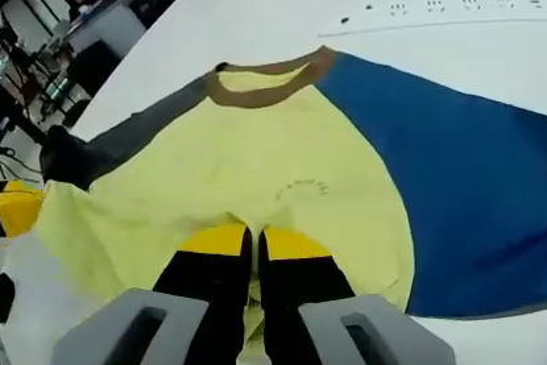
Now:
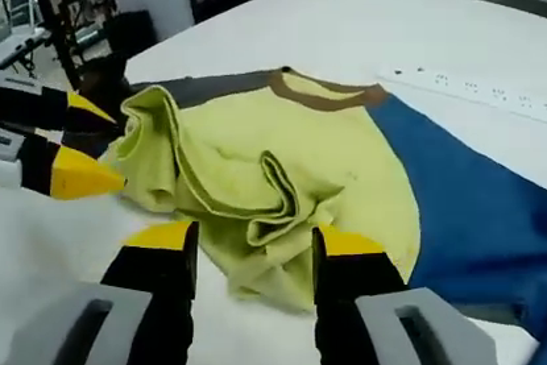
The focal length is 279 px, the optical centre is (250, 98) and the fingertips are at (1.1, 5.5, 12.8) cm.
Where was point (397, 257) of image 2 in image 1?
[389, 279]
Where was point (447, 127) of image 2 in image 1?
[419, 71]
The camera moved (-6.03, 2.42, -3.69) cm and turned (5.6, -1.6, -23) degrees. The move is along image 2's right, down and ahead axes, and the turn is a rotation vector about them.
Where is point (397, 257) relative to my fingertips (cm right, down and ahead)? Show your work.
In image 1: (389, 279)
Lens distortion: too large to triangulate
Estimated depth ≈ 13.4 cm
Right of the camera ≈ 9.1 cm
Down from the camera ≈ 9.8 cm
Offset = (right, down, depth) - fingertips = (9.1, 9.8, 13.4) - (1.1, 5.5, 12.8) = (8.0, 4.3, 0.6) cm
Between the fingers? no
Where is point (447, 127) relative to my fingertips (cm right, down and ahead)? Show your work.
In image 1: (419, 71)
Lens distortion: significant, but it mostly cancels in the depth
Without the rotation = (419, 71) rotated by (-5.6, 1.6, 23) degrees = (422, 169)
Parallax in y = 169 - 127 = 42 px
Pixels from centre = 169 - 98 = 71 px
Depth = (focal length · move down - pixels from centre · move ahead) / parallax = (279 · 2.42 - 71 · (-3.69)) / 42 = (675.18 - (-261.99)) / 42 = 937.17 / 42 = 22.3 cm
Right of the camera ≈ 19.3 cm
Down from the camera ≈ 2.8 cm
Offset = (right, down, depth) - fingertips = (19.3, 2.8, 22.3) - (1.1, 5.5, 12.8) = (18.2, -2.7, 9.5) cm
Between the fingers? no
